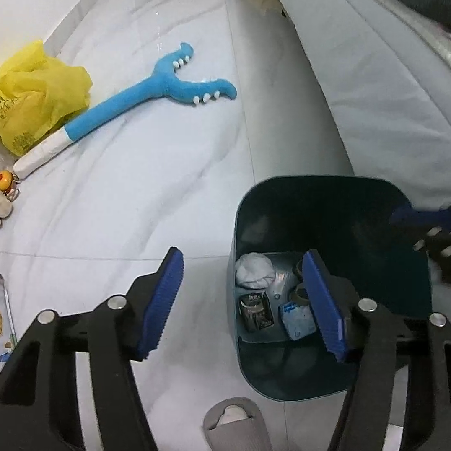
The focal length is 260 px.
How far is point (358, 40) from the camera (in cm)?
35.4
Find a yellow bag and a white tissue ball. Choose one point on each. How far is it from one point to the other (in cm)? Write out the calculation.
Yellow bag: pixel (35, 94), depth ~ 44.6 cm
White tissue ball: pixel (254, 270), depth ~ 45.4 cm
Gap in the image plane ~ 64.6 cm
Depth gap = 45.4 - 44.6 = 0.8 cm
Total distance = sqrt(gap in the image plane**2 + depth gap**2) = sqrt(64.6**2 + 0.8**2) = 64.6 cm
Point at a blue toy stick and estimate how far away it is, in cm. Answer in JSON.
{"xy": [163, 83], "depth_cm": 63.1}
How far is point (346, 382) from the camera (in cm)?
18.6
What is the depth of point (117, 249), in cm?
47.4
